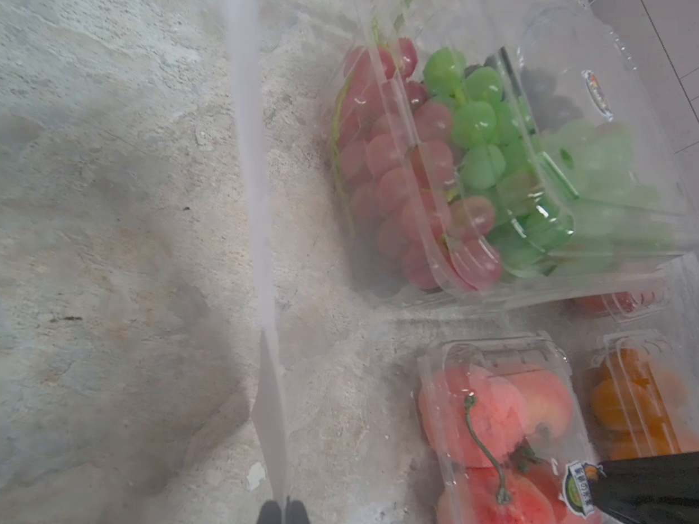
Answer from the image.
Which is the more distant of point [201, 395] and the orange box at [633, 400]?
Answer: the orange box at [633, 400]
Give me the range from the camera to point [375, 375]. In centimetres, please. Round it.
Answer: 17 centimetres
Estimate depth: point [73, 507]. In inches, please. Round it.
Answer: 4 inches
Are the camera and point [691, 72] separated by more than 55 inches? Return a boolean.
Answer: false
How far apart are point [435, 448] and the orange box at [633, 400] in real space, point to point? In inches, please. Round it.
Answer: 6 inches
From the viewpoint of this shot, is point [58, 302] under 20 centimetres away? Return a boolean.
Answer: true
